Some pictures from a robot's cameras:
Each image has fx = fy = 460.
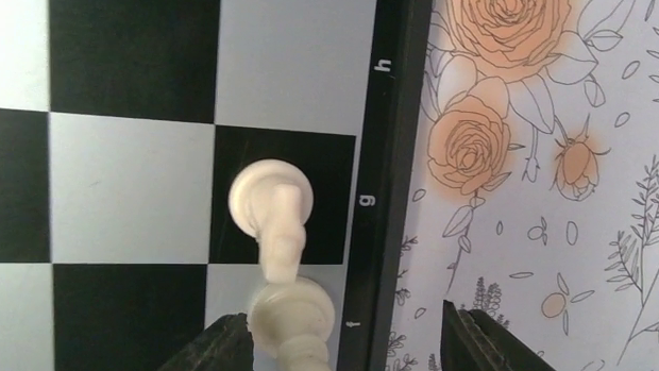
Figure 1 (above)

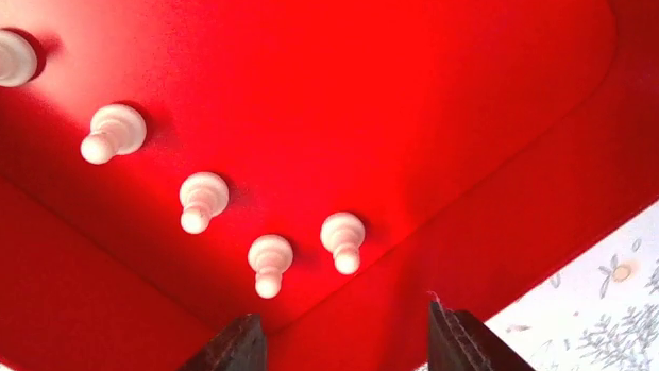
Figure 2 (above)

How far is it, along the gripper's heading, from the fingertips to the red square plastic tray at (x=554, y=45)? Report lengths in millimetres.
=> 82mm
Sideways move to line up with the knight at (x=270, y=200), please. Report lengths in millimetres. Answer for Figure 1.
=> Left 16mm
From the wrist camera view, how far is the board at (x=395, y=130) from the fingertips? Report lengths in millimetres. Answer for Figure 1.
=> 47mm
